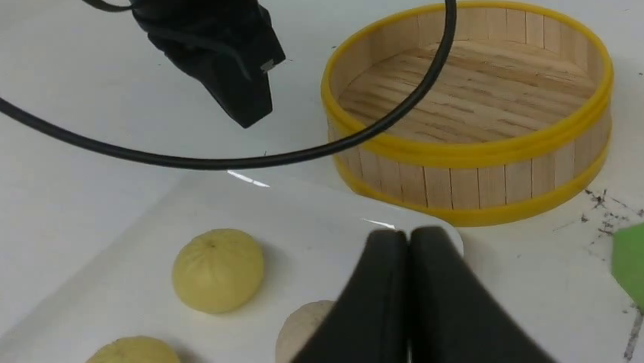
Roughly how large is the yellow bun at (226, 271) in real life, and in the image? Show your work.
Real size ≈ 5.6 cm
Edges: (172, 271), (263, 271)
Size in pixels = 263 - 172 = 91 px
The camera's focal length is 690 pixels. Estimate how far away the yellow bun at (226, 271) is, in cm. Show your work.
Distance from the camera = focal length * real size / size in pixels = 690 * 5.6 / 91 = 42.5 cm
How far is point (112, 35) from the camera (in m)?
0.827
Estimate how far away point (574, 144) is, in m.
0.463
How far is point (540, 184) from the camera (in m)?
0.464
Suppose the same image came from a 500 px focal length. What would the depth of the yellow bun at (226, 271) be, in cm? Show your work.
Distance from the camera = focal length * real size / size in pixels = 500 * 5.6 / 91 = 30.8 cm
